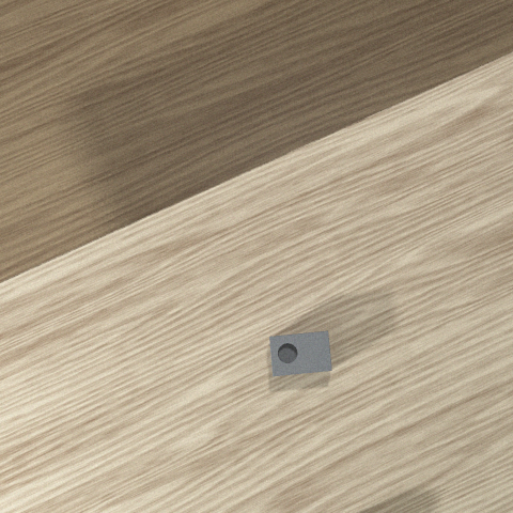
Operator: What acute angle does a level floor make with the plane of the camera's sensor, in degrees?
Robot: around 10 deg
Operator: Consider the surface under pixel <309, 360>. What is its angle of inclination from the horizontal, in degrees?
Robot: around 0 deg
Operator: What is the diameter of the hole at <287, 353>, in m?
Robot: around 0.020 metres
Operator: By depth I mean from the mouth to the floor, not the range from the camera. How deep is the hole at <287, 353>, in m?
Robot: around 0.010 metres
